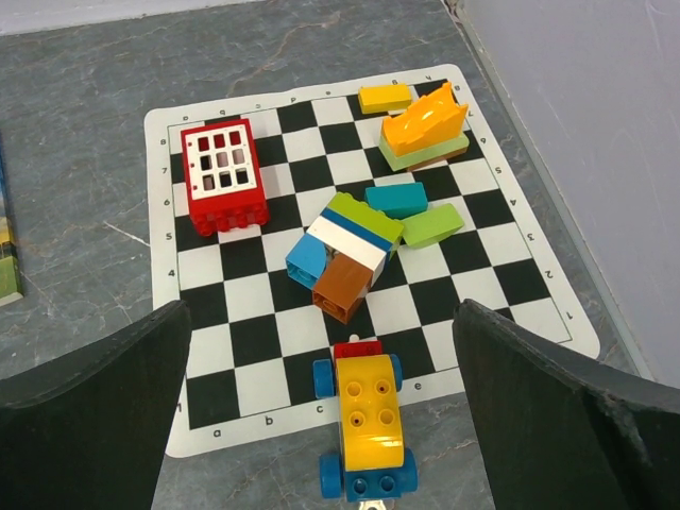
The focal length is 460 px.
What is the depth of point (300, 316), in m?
0.367
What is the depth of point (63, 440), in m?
0.077
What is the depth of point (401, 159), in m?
0.412
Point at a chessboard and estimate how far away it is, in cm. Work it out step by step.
Position in the image: (197, 271)
Endpoints: (152, 287), (527, 202)
Size in pixels = sqrt((527 - 152)^2 + (287 - 202)^2) = 385 px
Physical size: about 33.7 cm
Depth = focal length * physical size / size in pixels = 460 * 33.7 / 385 = 40.3 cm
